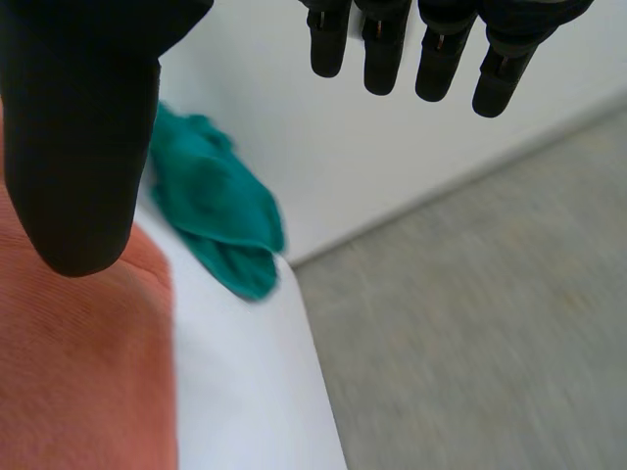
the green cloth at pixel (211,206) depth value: 41.9 cm
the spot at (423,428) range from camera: 55.3 cm
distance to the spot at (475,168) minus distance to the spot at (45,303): 58.3 cm
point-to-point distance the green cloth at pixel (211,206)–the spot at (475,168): 58.1 cm
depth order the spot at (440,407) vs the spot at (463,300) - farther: the spot at (463,300)
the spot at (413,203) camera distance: 80.4 cm
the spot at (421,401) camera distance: 57.6 cm
